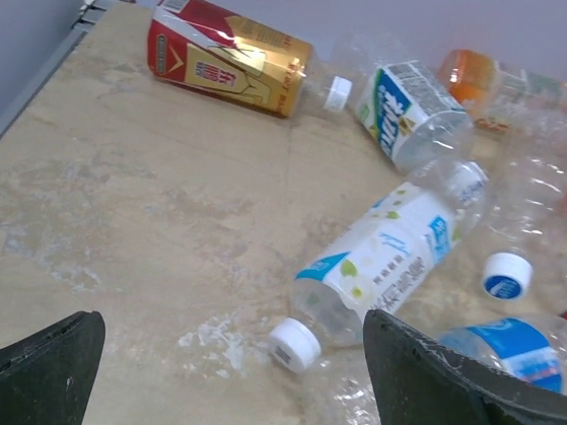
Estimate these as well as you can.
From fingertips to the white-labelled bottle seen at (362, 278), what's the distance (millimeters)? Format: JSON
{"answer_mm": 134}

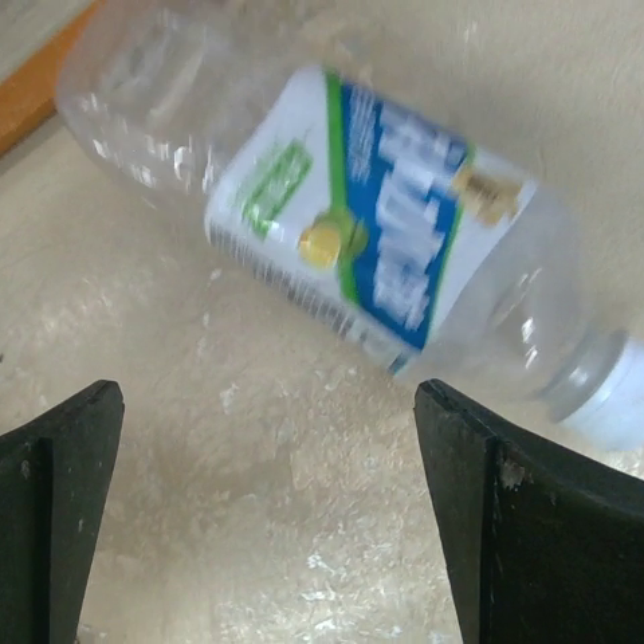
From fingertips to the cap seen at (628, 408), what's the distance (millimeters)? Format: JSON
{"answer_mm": 116}

